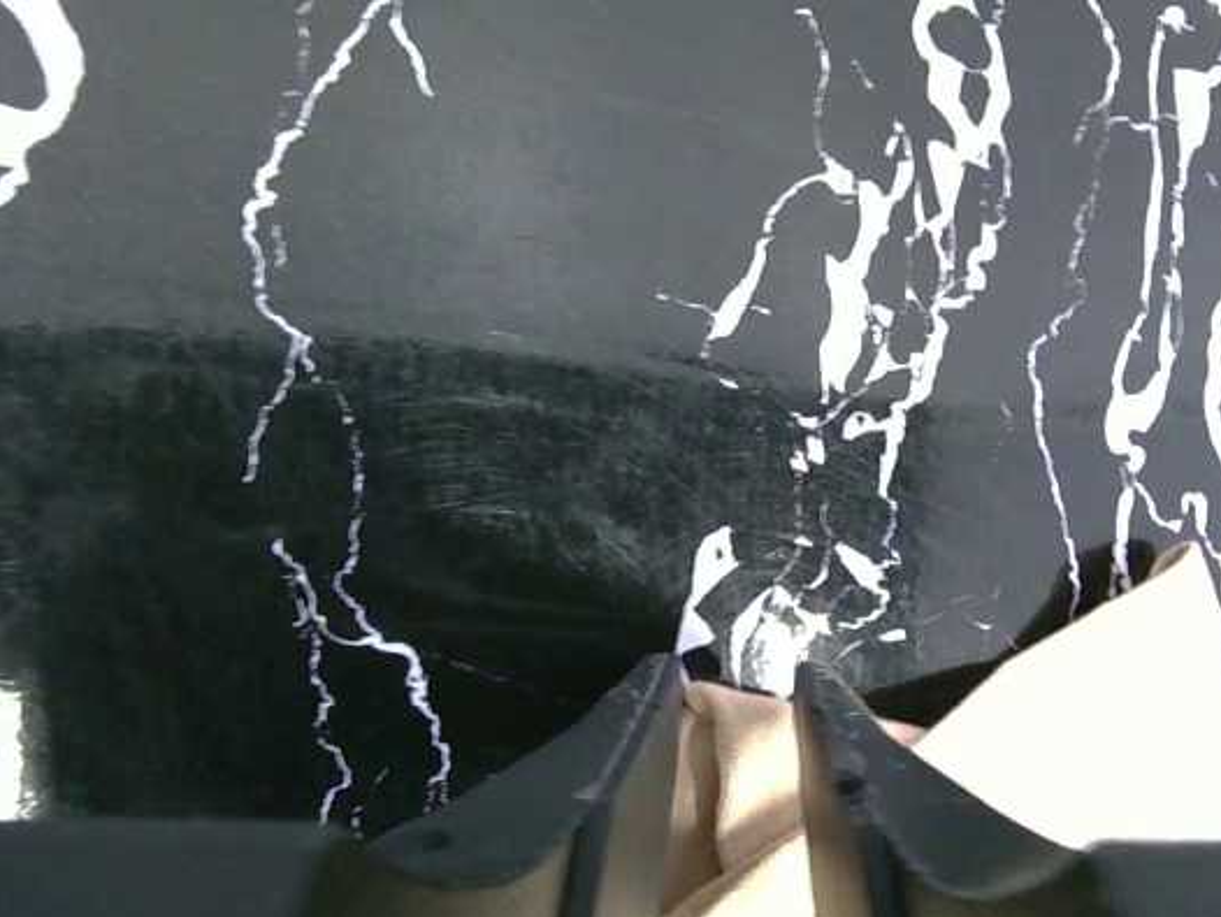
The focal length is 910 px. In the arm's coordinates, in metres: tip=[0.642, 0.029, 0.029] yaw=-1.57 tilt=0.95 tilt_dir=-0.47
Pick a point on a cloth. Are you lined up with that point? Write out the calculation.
Cloth: pixel (1113, 732)
Spot straight below the gripper: (710, 676)
Offset right in the image ≈ 0.096 m
Offset up in the image ≈ -0.018 m
Image right, in the arm's axes = (cos(yaw), sin(yaw)) = (cos(-1.57), sin(-1.57)) = (0.001, -1.000)
Image up, in the arm's axes = (-sin(yaw), cos(yaw)) = (1.000, 0.001)
Move = offset right × image right + offset up × image up = 0.096 × (0.001, -1.000) + (-0.018) × (1.000, 0.001) = (-0.018, -0.096) m
Goal = tip + move = (0.642, 0.029) + (-0.018, -0.096) = (0.624, -0.067) m
Length of the move = √((-0.018)² + (-0.096)²) = 0.098 m
Lined up (within 0.02 m)? 0.098 ≥ 0.02, so no
